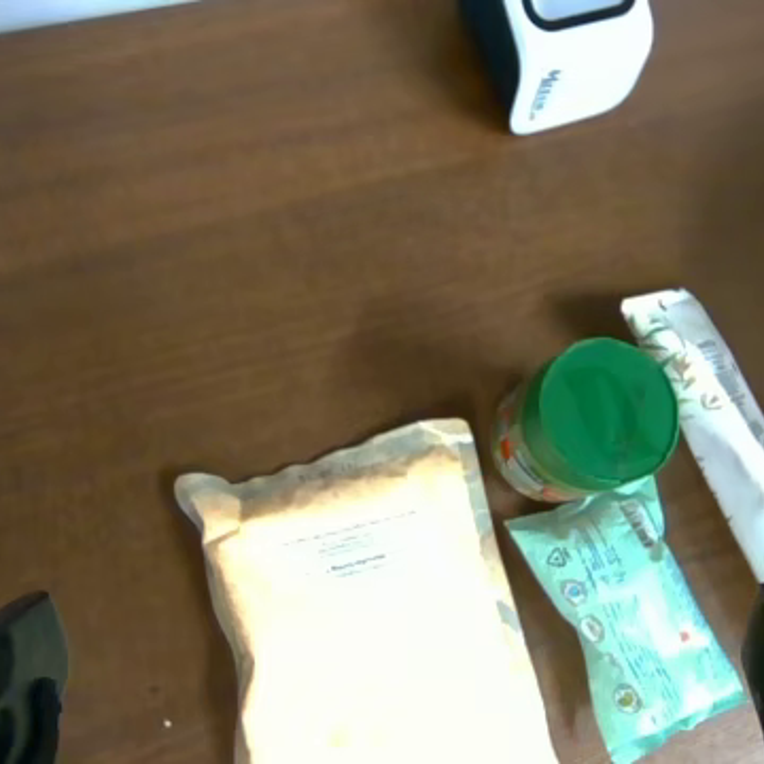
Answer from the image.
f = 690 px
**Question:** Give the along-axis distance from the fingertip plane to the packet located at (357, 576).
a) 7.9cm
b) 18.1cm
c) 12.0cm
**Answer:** b)

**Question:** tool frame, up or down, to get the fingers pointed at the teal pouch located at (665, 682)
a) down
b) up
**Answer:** a)

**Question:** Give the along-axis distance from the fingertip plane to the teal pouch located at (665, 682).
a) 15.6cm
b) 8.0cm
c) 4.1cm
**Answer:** a)

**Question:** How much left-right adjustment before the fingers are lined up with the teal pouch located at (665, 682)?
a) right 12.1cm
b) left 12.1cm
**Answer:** a)

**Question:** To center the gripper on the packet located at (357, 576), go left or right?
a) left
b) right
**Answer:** a)

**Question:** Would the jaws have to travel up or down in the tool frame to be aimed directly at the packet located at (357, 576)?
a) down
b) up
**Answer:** a)

